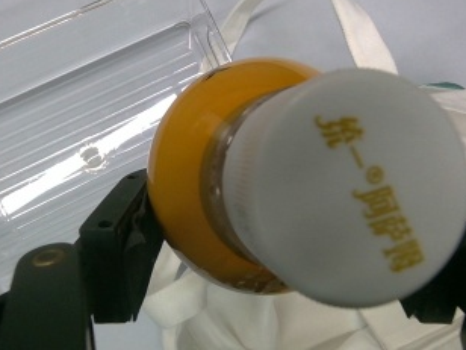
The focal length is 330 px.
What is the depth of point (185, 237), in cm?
8.3
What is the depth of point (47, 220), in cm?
28.1
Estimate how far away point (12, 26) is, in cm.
26.7
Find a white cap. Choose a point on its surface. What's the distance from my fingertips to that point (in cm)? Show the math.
Where the fingertips would meet: pixel (255, 190), depth ≈ 11.4 cm
White cap: pixel (345, 179), depth ≈ 4.9 cm
Ahead = object depth − fingertip depth = 4.9 − 11.4 = -6.5 cm
Right of the fingertips ≈ 0.8 cm
Down from the fingertips ≈ -0.6 cm
Total distance = √(ahead² + right² + down²) = √((-6.5)² + 0.8² + (-0.6)²) = 6.6 cm
